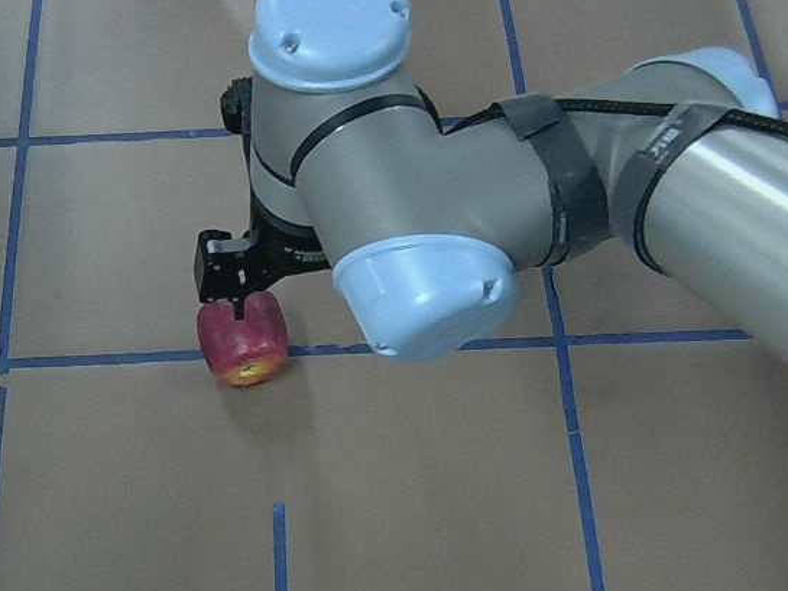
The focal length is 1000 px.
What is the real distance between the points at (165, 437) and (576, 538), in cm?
34.7
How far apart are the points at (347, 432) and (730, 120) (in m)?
0.465
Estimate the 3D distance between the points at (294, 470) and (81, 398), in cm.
19.6
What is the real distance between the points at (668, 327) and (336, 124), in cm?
51.4
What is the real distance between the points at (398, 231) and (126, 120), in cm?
60.2
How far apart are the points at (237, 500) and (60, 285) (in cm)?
26.6
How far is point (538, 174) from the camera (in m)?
0.463
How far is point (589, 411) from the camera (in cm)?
84.5
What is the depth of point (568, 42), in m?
1.003
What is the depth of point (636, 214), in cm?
45.2
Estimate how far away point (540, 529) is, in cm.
80.7
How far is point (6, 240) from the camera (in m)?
0.945
